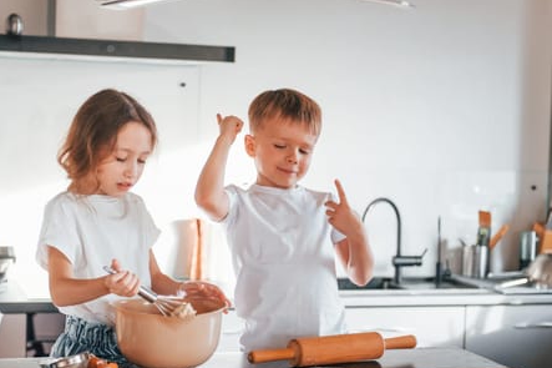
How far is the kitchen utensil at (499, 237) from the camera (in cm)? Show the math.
Opposite edges: (508, 225), (489, 246)
Actual size ≈ 11.9 cm
Size in pixels = √((508 - 489)² + (246 - 225)²) = 28 px
Focal length ≈ 970 px
Distance from the camera = focal length · actual size / size in pixels = 970 · 11.9 / 28 = 412.2 cm
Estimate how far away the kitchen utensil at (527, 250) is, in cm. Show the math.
Opposite edges: (527, 230), (525, 268)
Actual size ≈ 15.8 cm
Size in pixels = √((527 - 525)² + (268 - 230)²) = 38 px
Distance from the camera = focal length · actual size / size in pixels = 970 · 15.8 / 38 = 403.3 cm
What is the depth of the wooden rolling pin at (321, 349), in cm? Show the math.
Opposite edges: (246, 357), (417, 342)
Actual size ≈ 34.9 cm
Size in pixels = √((417 - 246)² + (357 - 342)²) = 172 px
Distance from the camera = focal length · actual size / size in pixels = 970 · 34.9 / 172 = 196.8 cm
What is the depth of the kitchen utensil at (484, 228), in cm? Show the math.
Opposite edges: (485, 210), (483, 245)
Actual size ≈ 14.4 cm
Size in pixels = √((485 - 483)² + (245 - 210)²) = 35 px
Distance from the camera = focal length · actual size / size in pixels = 970 · 14.4 / 35 = 399.1 cm
